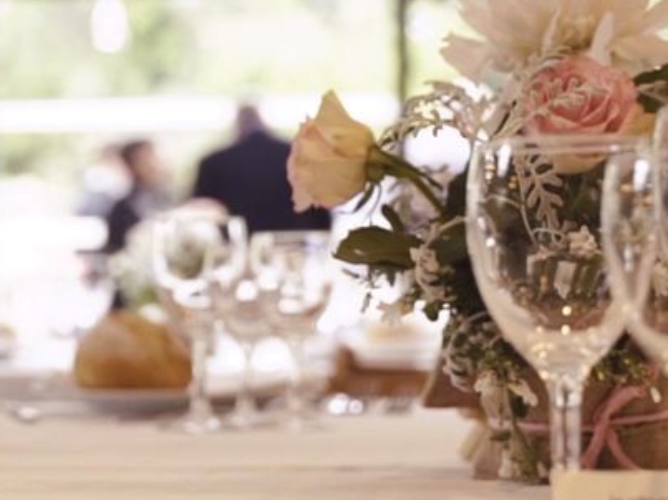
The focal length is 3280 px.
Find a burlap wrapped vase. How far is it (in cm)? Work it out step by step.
Pixel: (529, 446)
Endpoints: (425, 404), (667, 427)
Size in pixels = √((667 − 425)² + (427 − 404)²) = 243 px
Real size ≈ 11.3 cm
Distance from the camera = focal length × real size ÷ size in pixels = 3280 × 11.3 ÷ 243 = 152.5 cm
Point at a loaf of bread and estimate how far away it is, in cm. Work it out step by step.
Pixel: (131, 355)
Endpoints: (77, 353), (188, 358)
Size in pixels = √((188 − 77)² + (358 − 353)²) = 111 px
Real size ≈ 7.7 cm
Distance from the camera = focal length × real size ÷ size in pixels = 3280 × 7.7 ÷ 111 = 227.5 cm
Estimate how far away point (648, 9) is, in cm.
152.4
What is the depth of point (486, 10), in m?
1.535
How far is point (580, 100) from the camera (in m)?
1.481
